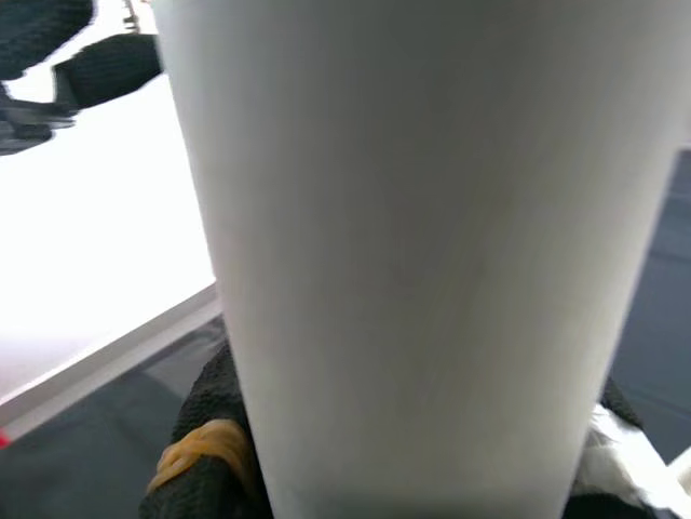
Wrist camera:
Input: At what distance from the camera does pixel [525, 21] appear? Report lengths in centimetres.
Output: around 4 centimetres
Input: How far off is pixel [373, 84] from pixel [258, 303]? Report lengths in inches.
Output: around 1 inch
